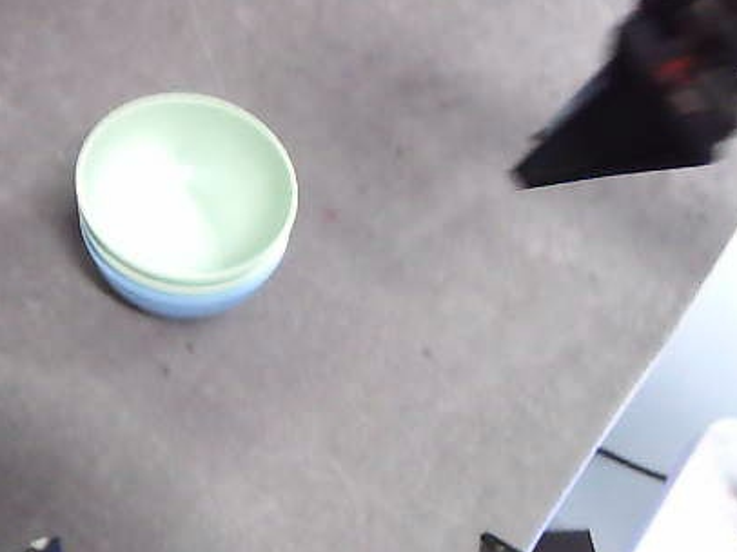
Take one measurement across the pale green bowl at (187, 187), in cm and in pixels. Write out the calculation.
True span ≈ 14.3 cm
Opposite edges: (77, 189), (296, 189)
Span in pixels = 296 - 77 = 219 px
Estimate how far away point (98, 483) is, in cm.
50.7
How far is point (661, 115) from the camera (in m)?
0.30
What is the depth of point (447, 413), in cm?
56.4
